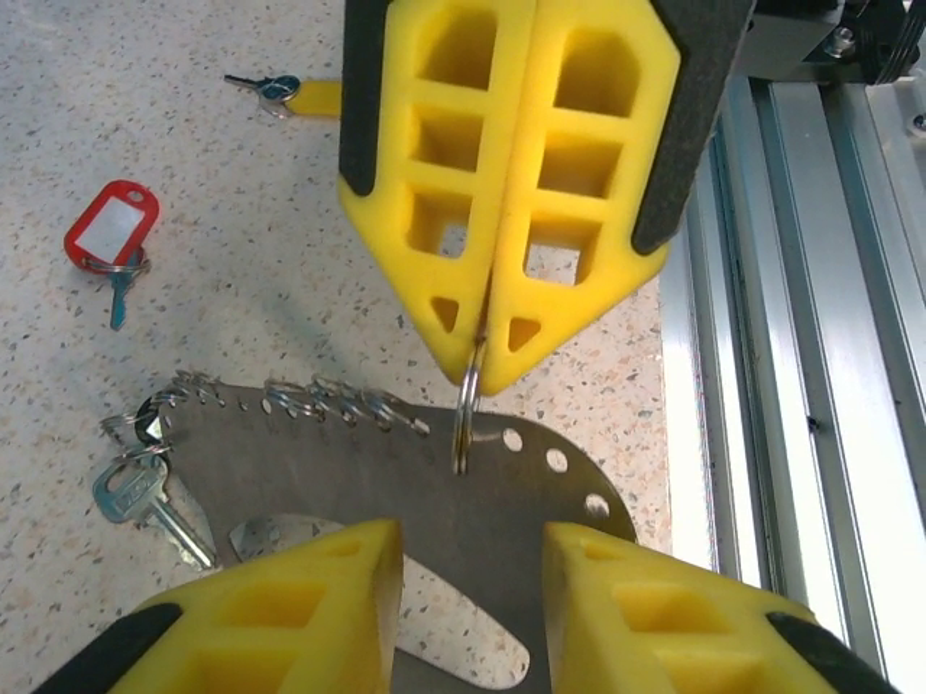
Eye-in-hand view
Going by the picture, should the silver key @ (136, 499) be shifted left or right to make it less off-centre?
Right
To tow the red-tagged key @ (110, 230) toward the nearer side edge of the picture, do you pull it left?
Yes
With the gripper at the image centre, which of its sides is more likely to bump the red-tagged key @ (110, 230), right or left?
Left
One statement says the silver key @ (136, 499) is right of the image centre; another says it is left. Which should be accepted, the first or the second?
The second
